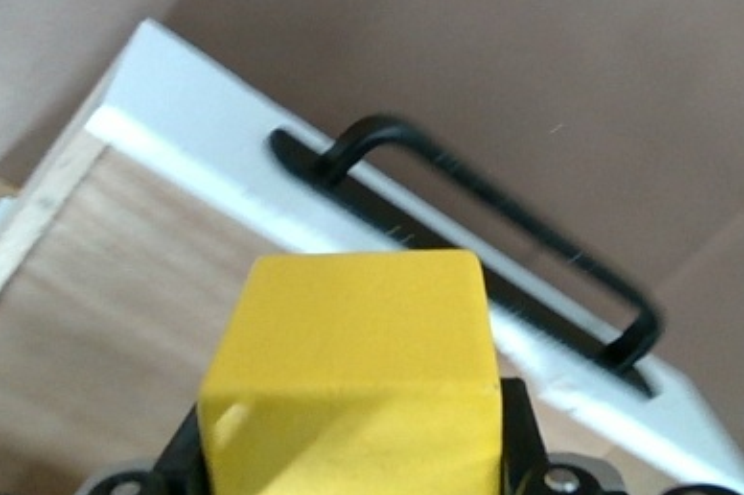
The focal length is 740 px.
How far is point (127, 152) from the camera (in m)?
0.199
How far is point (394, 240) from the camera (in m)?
0.251
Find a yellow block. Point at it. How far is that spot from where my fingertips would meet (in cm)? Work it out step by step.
Where the fingertips would meet: at (364, 411), depth ≈ 16.4 cm
Yellow block: at (351, 401), depth ≈ 11.9 cm
Forward = object depth - fingertip depth = 11.9 - 16.4 = -4.5 cm
Right of the fingertips ≈ 0.1 cm
Down from the fingertips ≈ -1.8 cm
Total distance = √(forward² + right² + down²) = √((-4.5)² + 0.1² + (-1.8)²) = 4.8 cm
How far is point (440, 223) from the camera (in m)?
0.290
